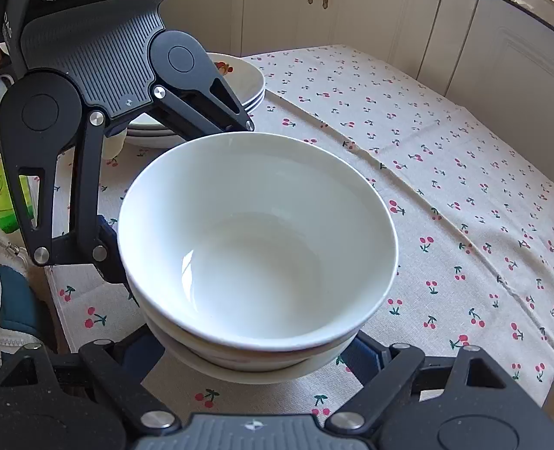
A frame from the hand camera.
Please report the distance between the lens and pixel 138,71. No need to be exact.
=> 14 centimeters.
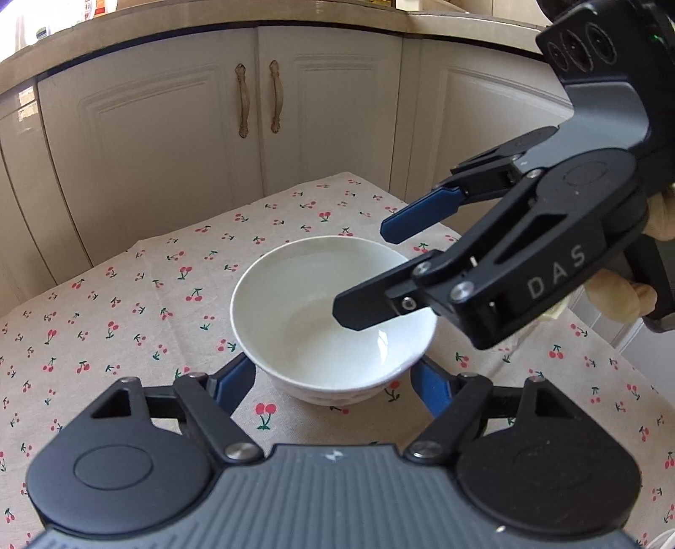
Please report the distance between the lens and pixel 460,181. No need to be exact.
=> 17 centimeters.
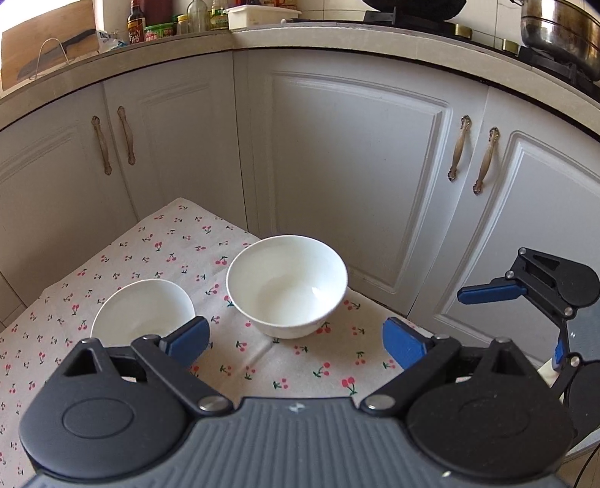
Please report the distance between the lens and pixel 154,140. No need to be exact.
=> 58 centimeters.
